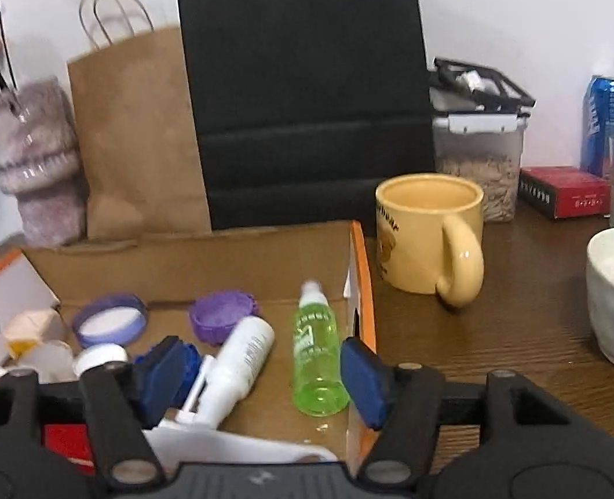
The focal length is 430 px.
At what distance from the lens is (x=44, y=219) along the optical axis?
52.9cm

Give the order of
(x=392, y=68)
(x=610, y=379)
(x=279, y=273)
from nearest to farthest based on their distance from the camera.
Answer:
(x=610, y=379) → (x=279, y=273) → (x=392, y=68)

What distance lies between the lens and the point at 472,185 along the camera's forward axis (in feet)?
1.181

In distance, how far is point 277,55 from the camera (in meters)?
0.403

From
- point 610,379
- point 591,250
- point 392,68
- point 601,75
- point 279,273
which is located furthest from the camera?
point 601,75

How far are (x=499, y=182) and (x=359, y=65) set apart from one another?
0.650 ft

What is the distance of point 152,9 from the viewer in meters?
0.483

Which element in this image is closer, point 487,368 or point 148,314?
point 487,368

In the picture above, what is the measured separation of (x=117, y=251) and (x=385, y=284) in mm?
237

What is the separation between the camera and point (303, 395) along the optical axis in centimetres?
23.8

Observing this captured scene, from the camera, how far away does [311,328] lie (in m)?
0.274

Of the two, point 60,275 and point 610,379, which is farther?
point 60,275

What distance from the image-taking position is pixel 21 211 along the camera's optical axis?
52.5 centimetres

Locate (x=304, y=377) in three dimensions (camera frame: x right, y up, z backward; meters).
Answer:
(0.000, -0.073, -0.242)

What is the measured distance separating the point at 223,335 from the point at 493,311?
20.8 cm

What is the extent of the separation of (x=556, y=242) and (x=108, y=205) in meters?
0.558

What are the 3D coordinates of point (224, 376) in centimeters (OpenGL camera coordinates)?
(-4.9, -7.7, -25.1)

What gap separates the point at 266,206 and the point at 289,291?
0.478 ft

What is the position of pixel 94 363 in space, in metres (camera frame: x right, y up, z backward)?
(-0.152, -0.083, -0.277)

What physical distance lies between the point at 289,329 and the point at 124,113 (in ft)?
1.182

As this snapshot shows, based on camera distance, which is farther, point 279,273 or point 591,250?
point 279,273

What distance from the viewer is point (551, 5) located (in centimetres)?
42.5

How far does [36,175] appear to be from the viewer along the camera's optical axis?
49.1cm
